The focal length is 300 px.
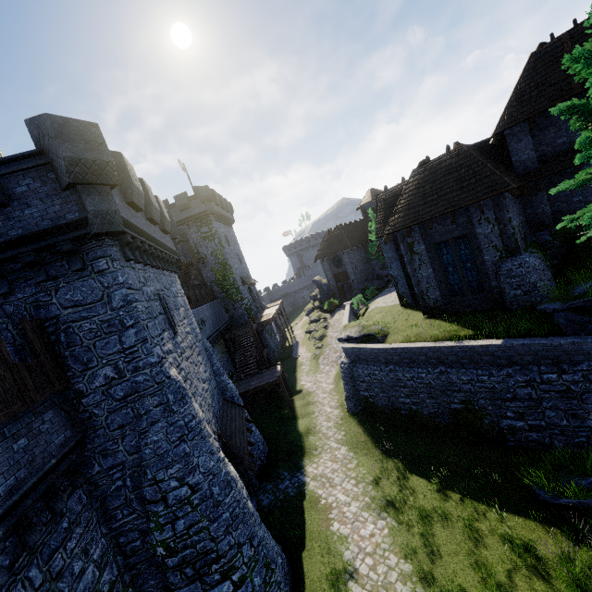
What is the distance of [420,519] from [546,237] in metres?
15.2

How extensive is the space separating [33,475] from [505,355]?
16.1 m

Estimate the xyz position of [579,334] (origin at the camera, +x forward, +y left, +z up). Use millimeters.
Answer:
(11359, -10880, -1473)

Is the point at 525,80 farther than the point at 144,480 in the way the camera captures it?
Yes

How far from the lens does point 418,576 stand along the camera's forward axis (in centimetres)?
977

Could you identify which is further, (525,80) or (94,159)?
(525,80)

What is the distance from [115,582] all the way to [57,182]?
38.4 feet

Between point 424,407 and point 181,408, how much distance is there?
1201 centimetres

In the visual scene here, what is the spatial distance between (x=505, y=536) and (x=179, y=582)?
10782 millimetres

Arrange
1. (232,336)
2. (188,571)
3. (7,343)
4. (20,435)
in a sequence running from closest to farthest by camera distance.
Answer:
(20,435), (7,343), (188,571), (232,336)

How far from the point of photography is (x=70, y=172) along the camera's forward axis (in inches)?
318

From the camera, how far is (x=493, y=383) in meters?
12.7

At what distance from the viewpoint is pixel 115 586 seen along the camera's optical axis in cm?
863

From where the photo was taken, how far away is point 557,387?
11062 mm

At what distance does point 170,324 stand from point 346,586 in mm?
11490

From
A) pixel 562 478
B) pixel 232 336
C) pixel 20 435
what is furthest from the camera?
pixel 232 336

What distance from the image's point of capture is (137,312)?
9445mm

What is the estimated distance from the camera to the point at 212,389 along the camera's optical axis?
1577 cm

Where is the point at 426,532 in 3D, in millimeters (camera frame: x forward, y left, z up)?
(11062, -4892, -8833)

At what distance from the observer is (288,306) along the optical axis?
77.7 meters

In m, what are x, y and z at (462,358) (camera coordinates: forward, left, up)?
(13.88, -7.83, -2.93)

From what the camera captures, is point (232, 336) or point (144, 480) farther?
point (232, 336)

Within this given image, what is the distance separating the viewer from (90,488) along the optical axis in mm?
9141
